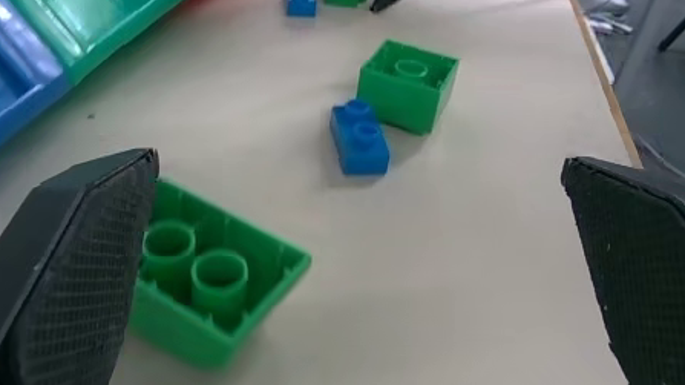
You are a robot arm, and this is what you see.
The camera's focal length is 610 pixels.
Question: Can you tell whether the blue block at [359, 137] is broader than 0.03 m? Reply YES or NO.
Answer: NO

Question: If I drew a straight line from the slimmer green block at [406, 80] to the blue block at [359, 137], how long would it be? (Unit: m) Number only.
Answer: 0.038

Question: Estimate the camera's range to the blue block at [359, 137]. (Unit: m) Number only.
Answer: 0.213

